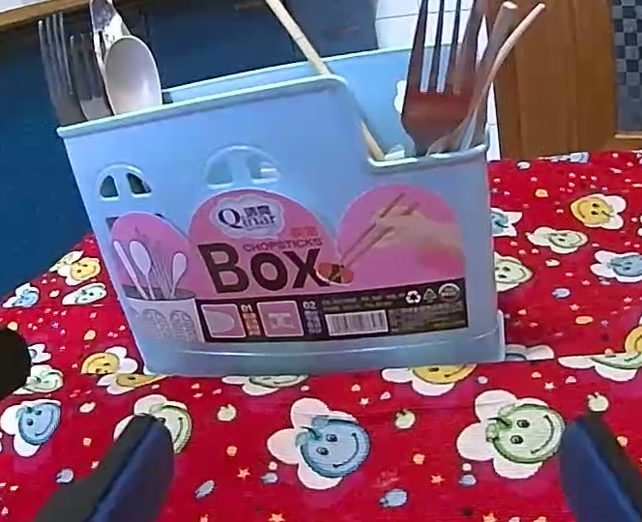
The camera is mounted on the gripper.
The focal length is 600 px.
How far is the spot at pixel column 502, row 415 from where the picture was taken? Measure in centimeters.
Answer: 21.4 centimeters.
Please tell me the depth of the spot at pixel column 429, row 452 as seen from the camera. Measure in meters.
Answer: 0.211 meters.
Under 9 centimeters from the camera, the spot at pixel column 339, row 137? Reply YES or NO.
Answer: NO.
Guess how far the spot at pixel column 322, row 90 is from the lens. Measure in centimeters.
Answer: 21.4 centimeters.
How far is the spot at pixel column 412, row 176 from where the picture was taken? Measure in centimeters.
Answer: 22.5 centimeters.
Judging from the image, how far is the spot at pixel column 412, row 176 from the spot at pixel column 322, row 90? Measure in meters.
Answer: 0.048 meters.
